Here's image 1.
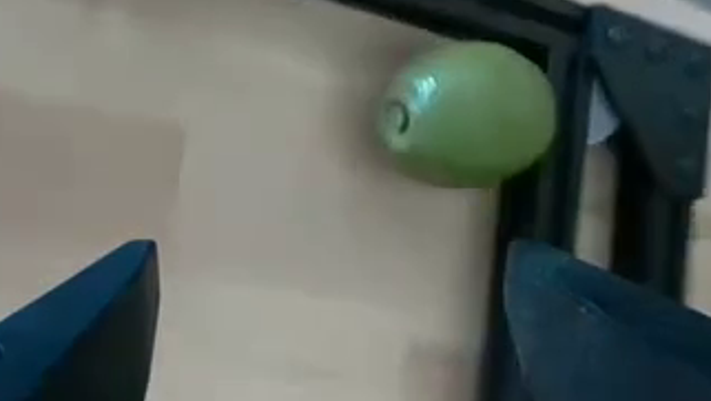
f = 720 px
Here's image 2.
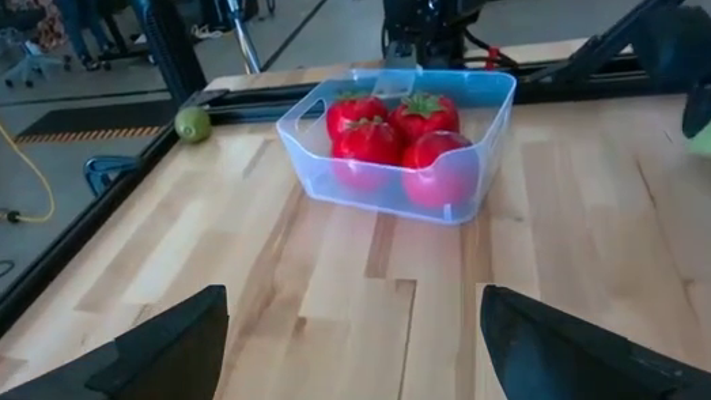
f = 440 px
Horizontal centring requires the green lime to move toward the right.
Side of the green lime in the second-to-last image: right.
